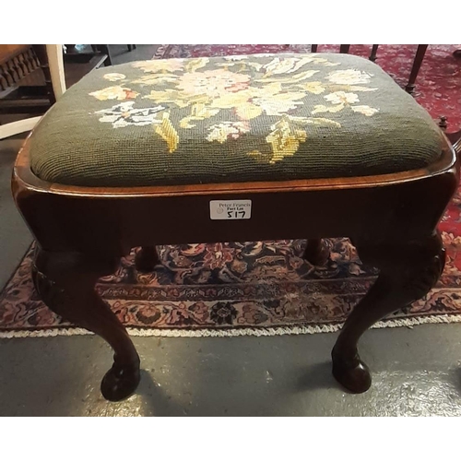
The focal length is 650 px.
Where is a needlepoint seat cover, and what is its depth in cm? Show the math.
Location: (231, 123)
Endpoints: (32, 134), (428, 114)
Size in pixels = sqrt((428 - 32)^2 + (134 - 114)^2) = 397 px
True size ≈ 47.0 cm
Depth = focal length * true size / size in pixels = 650 * 47.0 / 397 = 77.0 cm
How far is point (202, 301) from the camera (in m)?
1.140
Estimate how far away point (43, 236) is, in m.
0.770
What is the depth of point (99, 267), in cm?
80.1
